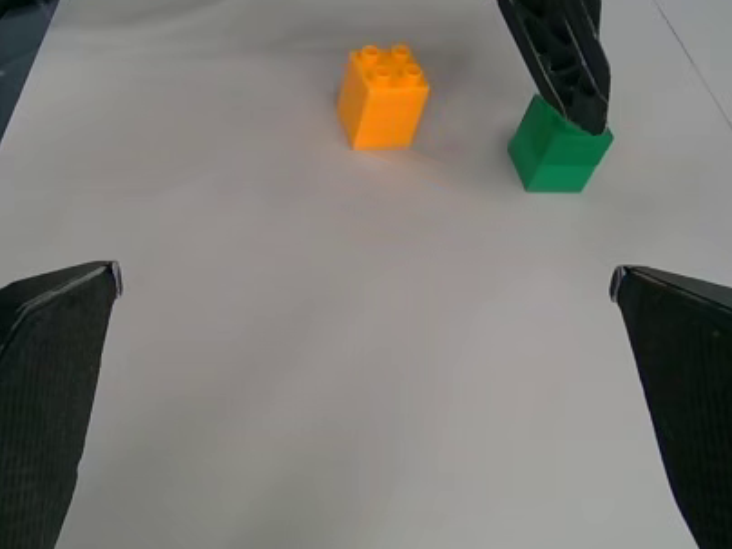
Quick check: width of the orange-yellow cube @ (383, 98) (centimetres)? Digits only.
4.4

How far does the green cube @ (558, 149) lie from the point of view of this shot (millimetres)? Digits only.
332

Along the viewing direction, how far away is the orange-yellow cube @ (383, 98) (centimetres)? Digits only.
32.7

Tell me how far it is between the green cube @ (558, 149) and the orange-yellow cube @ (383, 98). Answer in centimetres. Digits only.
8.5

